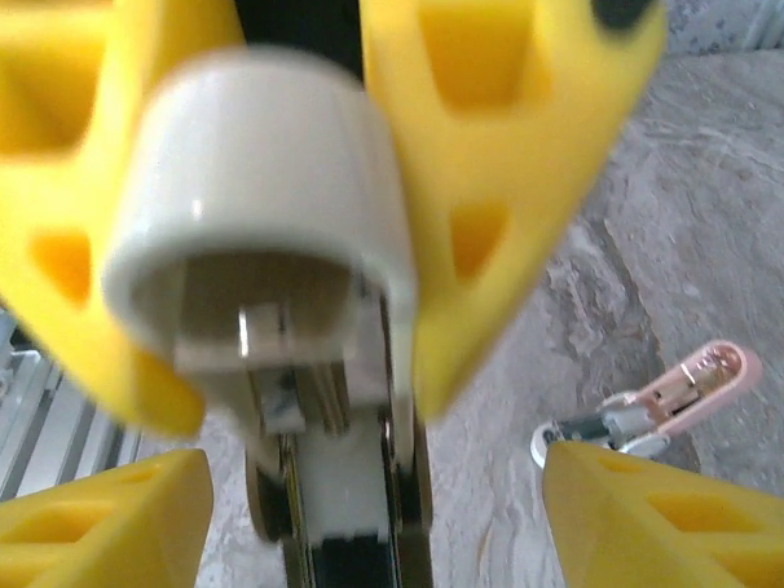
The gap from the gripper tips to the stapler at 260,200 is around 8 centimeters.
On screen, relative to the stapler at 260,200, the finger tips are lower.
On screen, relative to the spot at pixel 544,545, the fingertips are higher.
